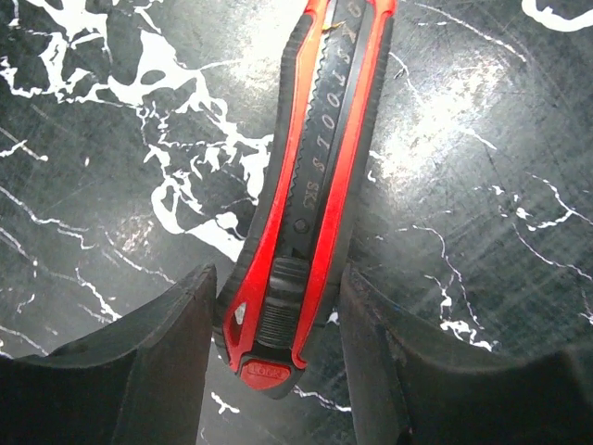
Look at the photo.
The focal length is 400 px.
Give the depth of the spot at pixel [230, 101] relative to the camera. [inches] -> About 5.7 in.
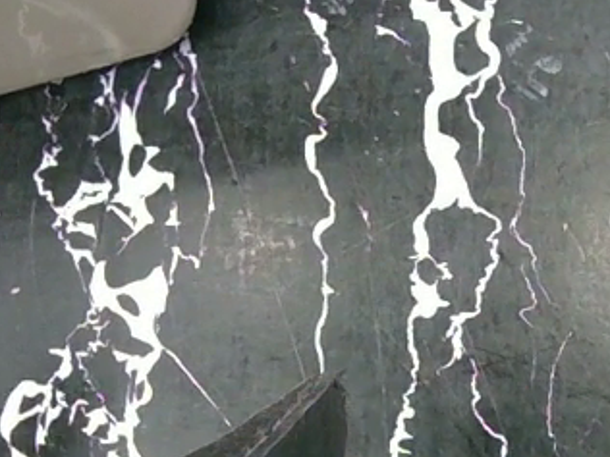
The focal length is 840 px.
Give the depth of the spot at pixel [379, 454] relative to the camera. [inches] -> About 8.5 in.
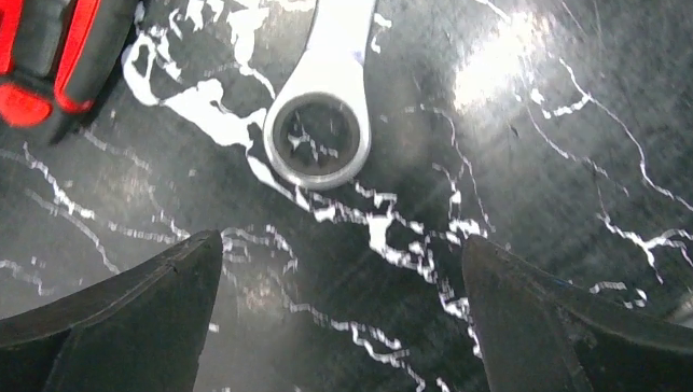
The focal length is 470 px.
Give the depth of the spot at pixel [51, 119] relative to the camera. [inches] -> About 5.8 in.
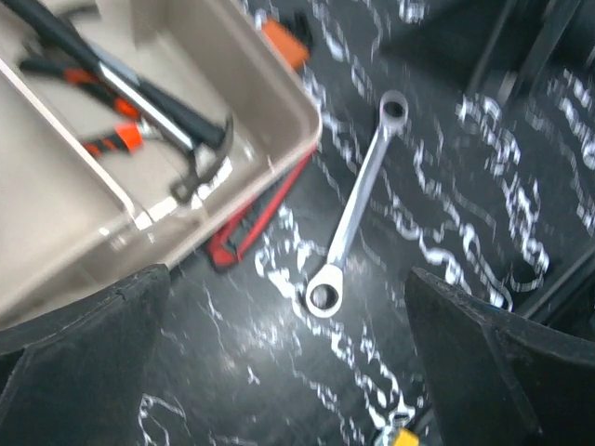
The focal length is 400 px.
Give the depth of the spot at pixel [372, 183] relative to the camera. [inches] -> About 15.7 in.
